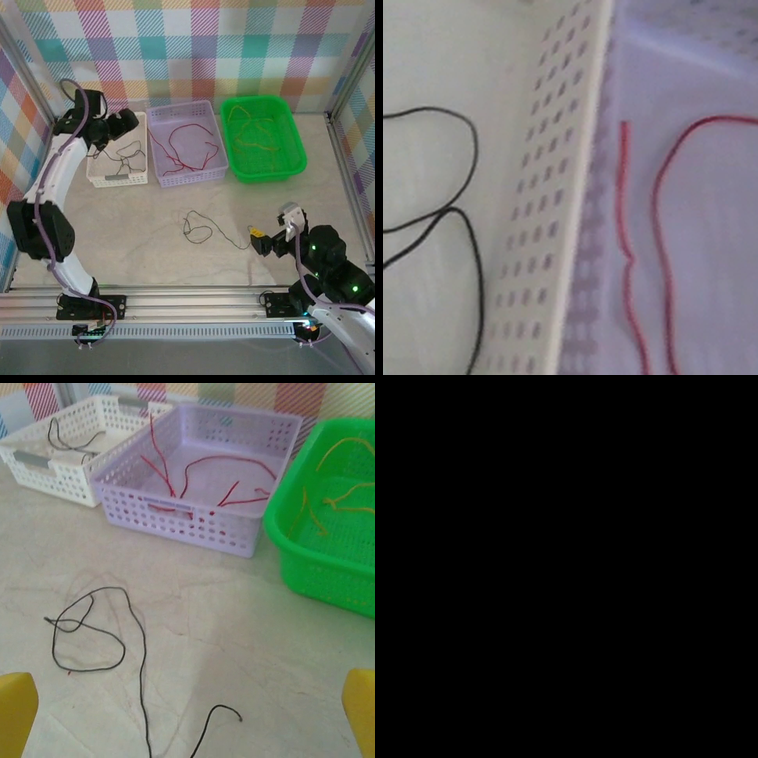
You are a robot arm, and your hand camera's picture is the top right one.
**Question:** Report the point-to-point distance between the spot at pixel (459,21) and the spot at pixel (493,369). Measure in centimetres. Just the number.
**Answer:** 18.7

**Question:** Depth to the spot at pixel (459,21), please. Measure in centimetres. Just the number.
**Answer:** 34.7

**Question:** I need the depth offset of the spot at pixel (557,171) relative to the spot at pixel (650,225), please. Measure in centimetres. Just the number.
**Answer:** -8.9

